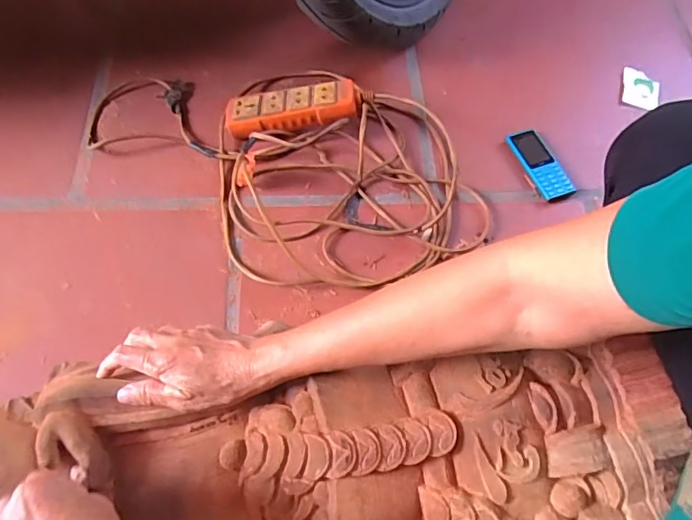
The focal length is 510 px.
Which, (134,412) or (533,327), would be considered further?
(134,412)

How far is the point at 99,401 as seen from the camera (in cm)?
44.7

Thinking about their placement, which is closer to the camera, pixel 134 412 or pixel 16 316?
pixel 134 412

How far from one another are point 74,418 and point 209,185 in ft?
1.294

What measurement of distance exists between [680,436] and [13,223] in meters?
0.799

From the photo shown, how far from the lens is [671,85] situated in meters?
0.921

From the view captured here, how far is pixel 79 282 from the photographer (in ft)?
2.201

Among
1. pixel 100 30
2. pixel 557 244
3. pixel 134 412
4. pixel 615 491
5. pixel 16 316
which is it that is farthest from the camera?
pixel 100 30

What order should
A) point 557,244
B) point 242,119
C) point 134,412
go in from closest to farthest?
point 557,244 → point 134,412 → point 242,119

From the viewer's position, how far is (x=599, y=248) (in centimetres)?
27.3

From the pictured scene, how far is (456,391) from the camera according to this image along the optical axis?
0.423 meters

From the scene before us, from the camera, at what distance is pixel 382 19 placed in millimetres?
760

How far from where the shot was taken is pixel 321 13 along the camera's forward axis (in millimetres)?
709

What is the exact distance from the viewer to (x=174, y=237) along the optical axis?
28.09 inches

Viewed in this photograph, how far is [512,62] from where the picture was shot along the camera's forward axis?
0.925 m

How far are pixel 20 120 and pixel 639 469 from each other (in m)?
0.913

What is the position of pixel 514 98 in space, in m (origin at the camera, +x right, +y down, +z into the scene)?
(0.292, -0.279, 0.886)

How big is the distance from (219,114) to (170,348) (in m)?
0.477

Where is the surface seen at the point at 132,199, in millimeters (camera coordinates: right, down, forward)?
(-305, -87, 735)

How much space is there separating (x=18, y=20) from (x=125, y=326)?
59.8 cm

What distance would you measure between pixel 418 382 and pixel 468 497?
95 mm

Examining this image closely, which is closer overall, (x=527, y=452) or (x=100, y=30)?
(x=527, y=452)

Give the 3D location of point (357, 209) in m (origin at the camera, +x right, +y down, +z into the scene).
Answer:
(0.016, -0.073, 0.740)
